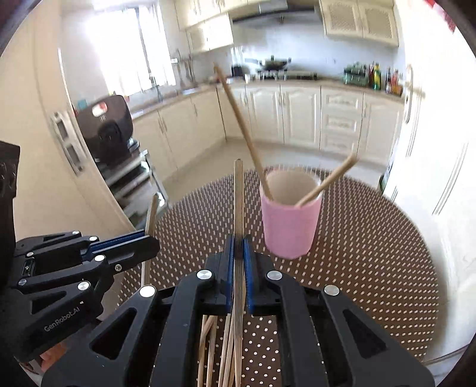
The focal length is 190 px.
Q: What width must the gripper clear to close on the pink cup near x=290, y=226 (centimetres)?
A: 7.2 cm
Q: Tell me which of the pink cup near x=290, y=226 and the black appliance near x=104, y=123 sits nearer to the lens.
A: The pink cup
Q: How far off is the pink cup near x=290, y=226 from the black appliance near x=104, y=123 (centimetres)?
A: 82.8 cm
